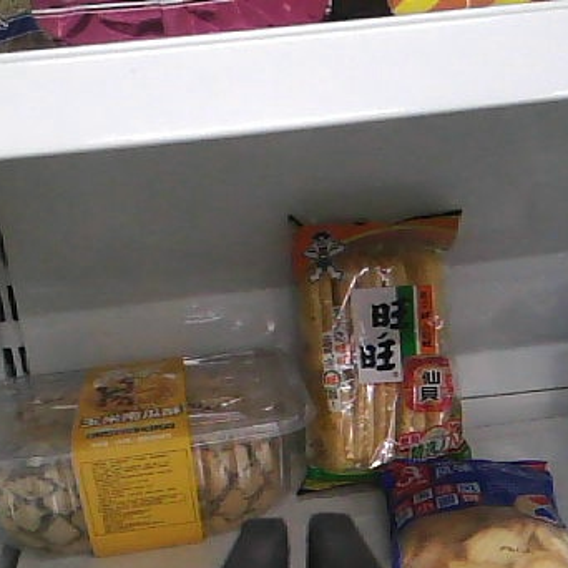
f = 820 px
(1) Please work out how wide the yellow label is. No need to be exact.
Solution: 7 cm
